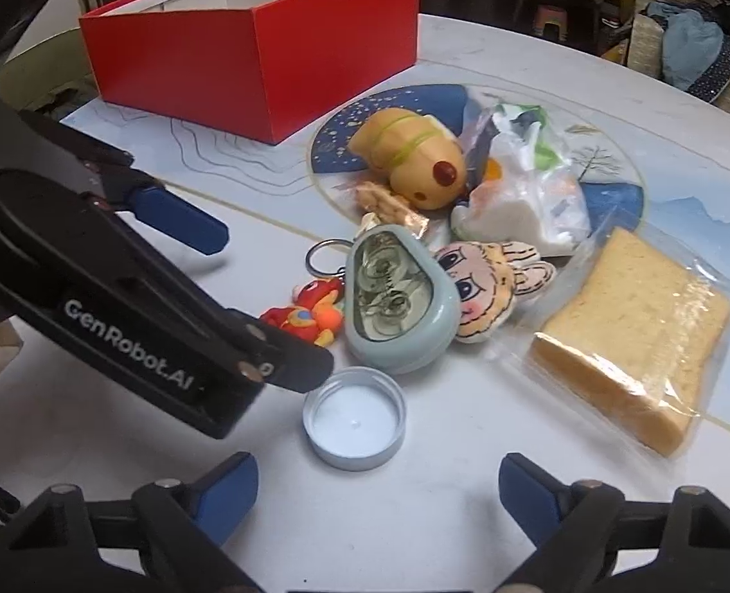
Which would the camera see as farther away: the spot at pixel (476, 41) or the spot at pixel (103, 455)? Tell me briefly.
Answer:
The spot at pixel (476, 41), it's more distant.
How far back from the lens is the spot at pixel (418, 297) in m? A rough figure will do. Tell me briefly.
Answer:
Estimated at 0.19 metres.
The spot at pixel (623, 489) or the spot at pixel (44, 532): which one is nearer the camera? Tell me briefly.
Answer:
The spot at pixel (44, 532).
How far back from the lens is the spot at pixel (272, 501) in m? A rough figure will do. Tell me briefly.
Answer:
That's 0.16 metres.
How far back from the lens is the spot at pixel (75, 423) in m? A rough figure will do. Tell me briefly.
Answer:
About 0.19 metres.
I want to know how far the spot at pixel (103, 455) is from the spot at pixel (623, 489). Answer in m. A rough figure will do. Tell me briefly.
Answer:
Just about 0.22 metres.
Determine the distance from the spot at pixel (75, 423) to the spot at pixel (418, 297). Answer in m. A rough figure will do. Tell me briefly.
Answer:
Straight line: 0.16 metres.
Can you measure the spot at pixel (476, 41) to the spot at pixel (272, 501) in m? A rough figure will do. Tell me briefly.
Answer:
0.52 metres
